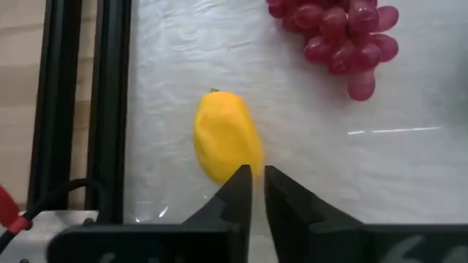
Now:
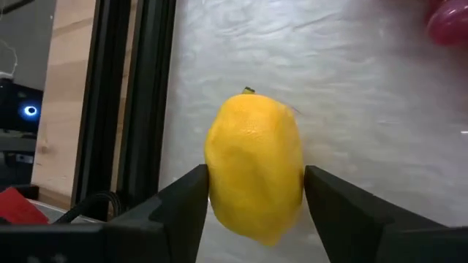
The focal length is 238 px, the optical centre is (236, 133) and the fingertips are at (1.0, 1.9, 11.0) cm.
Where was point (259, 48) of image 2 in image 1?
[205, 60]
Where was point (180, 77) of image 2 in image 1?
[140, 82]
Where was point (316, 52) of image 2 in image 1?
[244, 64]
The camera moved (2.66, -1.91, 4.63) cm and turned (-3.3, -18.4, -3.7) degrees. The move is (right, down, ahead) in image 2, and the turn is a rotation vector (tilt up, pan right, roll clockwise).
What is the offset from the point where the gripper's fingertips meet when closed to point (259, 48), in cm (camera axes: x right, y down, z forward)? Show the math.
In image 1: (205, 60)
Lens distortion: small
Corrected for the turn = (205, 60) rotated by (3.3, 18.4, 3.7) degrees = (288, 44)
Shift in x = 288 - 259 = 29 px
Pixels from centre = 288 - 236 = 52 px
Depth = (focal length × move right - pixels from centre × move ahead) / shift = (238 × 2.66 - 52 × 4.63) / 29 = (633.08 - 240.76) / 29 = 392.32 / 29 = 13.5 cm
Right of the camera = (x - centre x) × depth / focal length = (259 - 236) × 13.5 / 238 = 1.3 cm
Down from the camera = (y - centre y) × depth / focal length = (48 - 133) × 13.5 / 238 = -4.8 cm
Offset = (right, down, depth) - fingertips = (1.3, -4.8, 13.5) - (1.0, 1.9, 11.0) = (0.3, -6.7, 2.5) cm
Between the fingers? no
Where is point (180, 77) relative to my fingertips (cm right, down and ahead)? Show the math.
In image 1: (140, 82)
Lens distortion: small
Corrected for the turn = (140, 82) rotated by (3.3, 18.4, 3.7) degrees = (224, 68)
Shift in x = 224 - 180 = 44 px
Pixels from centre = 224 - 236 = -12 px
Depth = (focal length × move right - pixels from centre × move ahead) / shift = (238 × 2.66 - (-12) × 4.63) / 44 = (633.08 - (-55.56)) / 44 = 688.64 / 44 = 15.7 cm
Right of the camera = (x - centre x) × depth / focal length = (180 - 236) × 15.7 / 238 = -3.7 cm
Down from the camera = (y - centre y) × depth / focal length = (77 - 133) × 15.7 / 238 = -3.7 cm
Offset = (right, down, depth) - fingertips = (-3.7, -3.7, 15.7) - (1.0, 1.9, 11.0) = (-4.7, -5.6, 4.7) cm
Between the fingers? no
